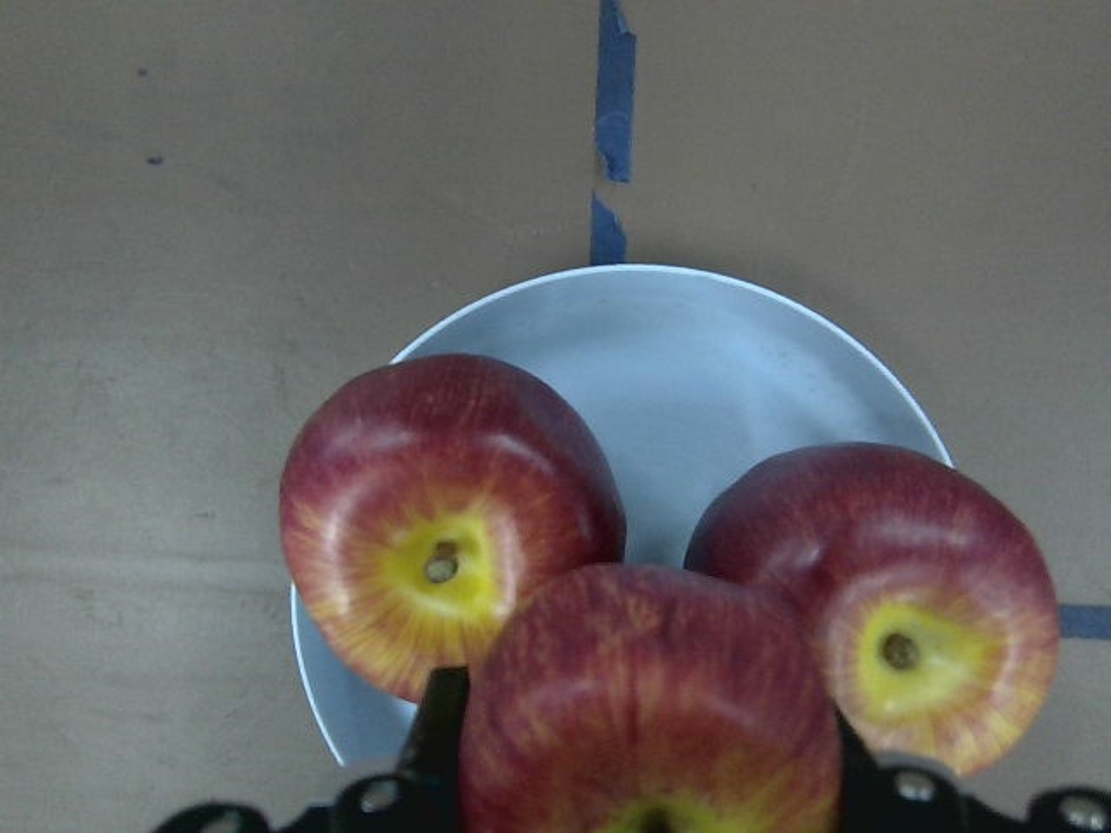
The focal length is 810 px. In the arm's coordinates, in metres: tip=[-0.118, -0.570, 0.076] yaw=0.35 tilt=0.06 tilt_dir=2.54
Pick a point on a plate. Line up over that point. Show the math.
Plate: pixel (700, 373)
Going straight down, the gripper lands at: (609, 596)
Error right in the image ≈ 0.026 m
Error up in the image ≈ 0.065 m
Image right, in the arm's axes = (cos(yaw), sin(yaw)) = (cos(0.35), sin(0.35)) = (0.939, 0.343)
Image up, in the arm's axes = (-sin(yaw), cos(yaw)) = (-0.343, 0.939)
Move = error right · image right + error up · image up = 0.026 · (0.939, 0.343) + 0.065 · (-0.343, 0.939) = (0.002, 0.070) m
Goal = tip + move = (-0.118, -0.570) + (0.002, 0.070) = (-0.116, -0.500) m
Length of the move = √(0.002² + 0.070²) = 0.070 m
Already lined up (within 0.02 m)? 0.070 ≥ 0.02, so no
